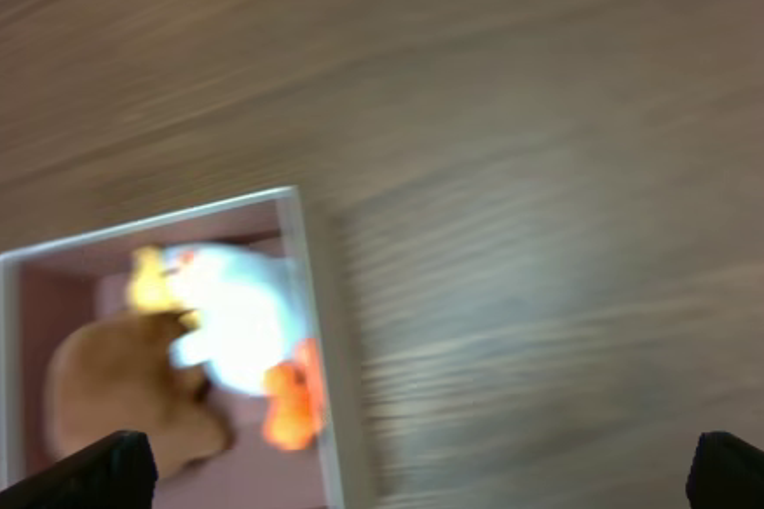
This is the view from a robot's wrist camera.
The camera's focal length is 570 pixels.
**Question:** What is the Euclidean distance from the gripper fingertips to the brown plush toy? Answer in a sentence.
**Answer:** The brown plush toy lies roughly 11.7 inches from the fingertips.

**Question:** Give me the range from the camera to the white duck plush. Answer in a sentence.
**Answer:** The image puts the white duck plush at a depth of 13.2 inches.

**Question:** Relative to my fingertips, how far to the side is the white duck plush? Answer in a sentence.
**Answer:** The left/right displacement of the white duck plush relative to the tool tip is 4.2 inches left.

